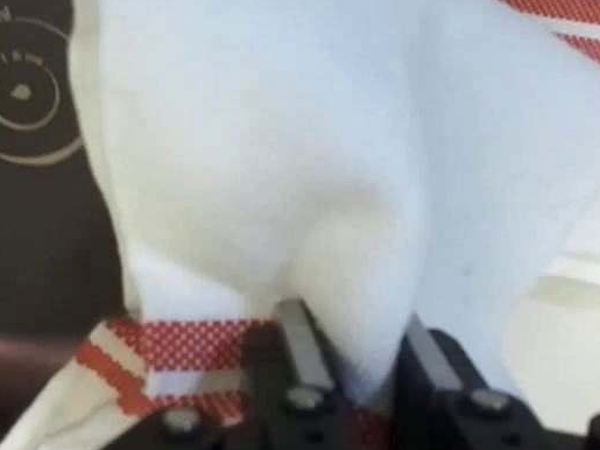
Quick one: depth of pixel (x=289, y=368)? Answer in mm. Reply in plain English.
The distance between the lens and pixel (x=289, y=368) is 143 mm.

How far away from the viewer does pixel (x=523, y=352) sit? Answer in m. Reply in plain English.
The z-distance from the camera to pixel (x=523, y=352) is 0.364 m.

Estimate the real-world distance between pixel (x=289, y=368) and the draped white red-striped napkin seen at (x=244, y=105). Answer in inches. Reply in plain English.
The segment joining pixel (x=289, y=368) and the draped white red-striped napkin seen at (x=244, y=105) has a length of 1.8 in.

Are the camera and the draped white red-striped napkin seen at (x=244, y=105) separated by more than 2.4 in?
Yes

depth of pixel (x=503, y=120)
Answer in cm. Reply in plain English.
Along the camera's viewing axis, pixel (x=503, y=120) is 16.3 cm out.

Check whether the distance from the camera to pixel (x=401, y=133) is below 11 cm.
No

